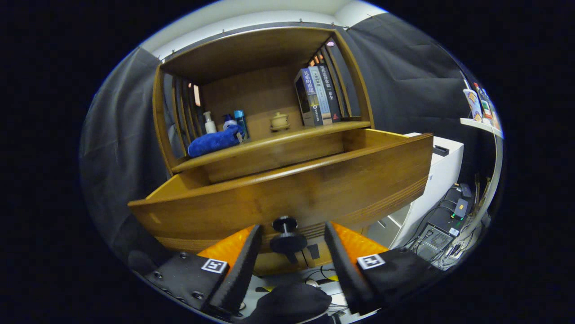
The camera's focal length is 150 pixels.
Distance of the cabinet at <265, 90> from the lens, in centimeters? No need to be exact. I'd estimate 59 centimeters.
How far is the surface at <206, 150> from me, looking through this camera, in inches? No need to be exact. Estimated at 16 inches.
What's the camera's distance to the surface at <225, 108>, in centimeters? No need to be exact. I'd estimate 58 centimeters.
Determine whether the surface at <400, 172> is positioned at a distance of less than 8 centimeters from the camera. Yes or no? No.
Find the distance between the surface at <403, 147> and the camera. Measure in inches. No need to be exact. Roughly 6 inches.
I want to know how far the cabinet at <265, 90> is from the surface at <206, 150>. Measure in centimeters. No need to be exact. Looks like 42 centimeters.
